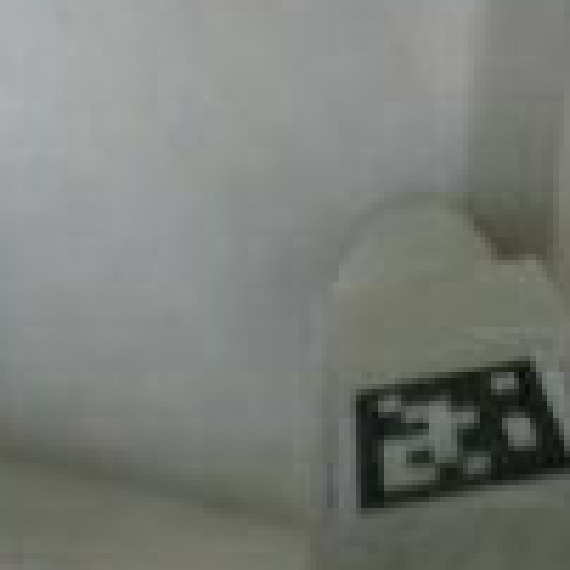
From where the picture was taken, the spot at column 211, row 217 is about 5.8 inches away.
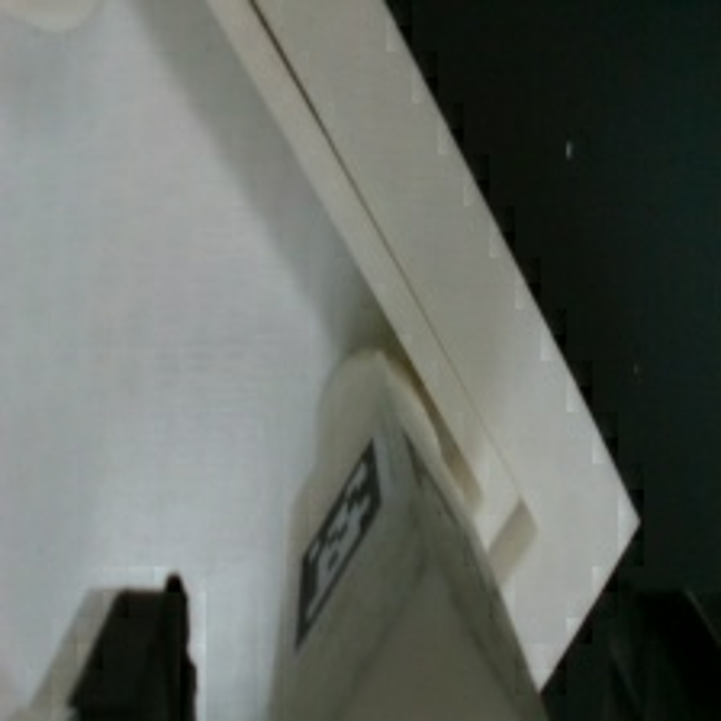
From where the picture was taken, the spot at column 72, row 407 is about 5.6 inches away.
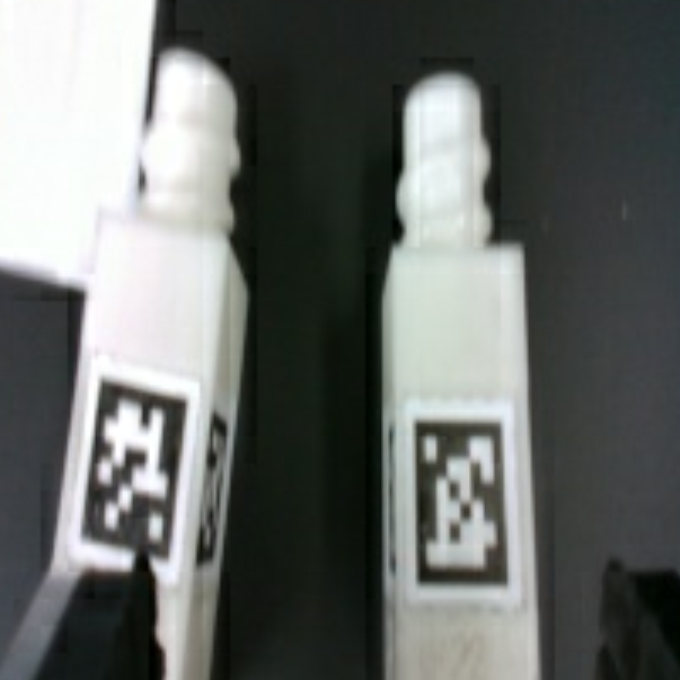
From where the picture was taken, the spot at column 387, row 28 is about 6.2 inches away.
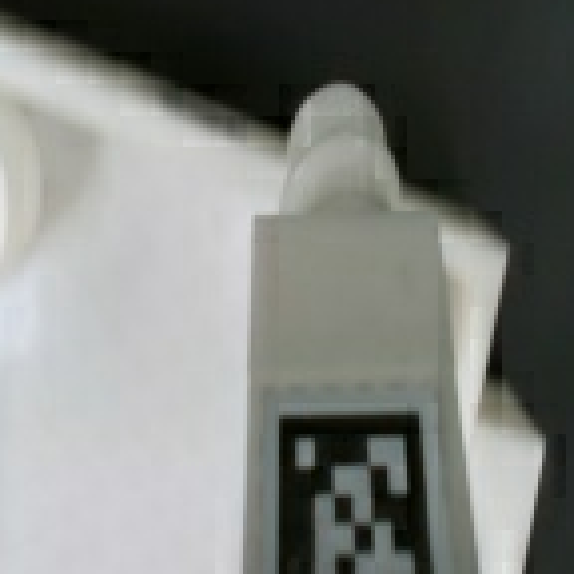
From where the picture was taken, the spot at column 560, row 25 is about 7.2 inches away.
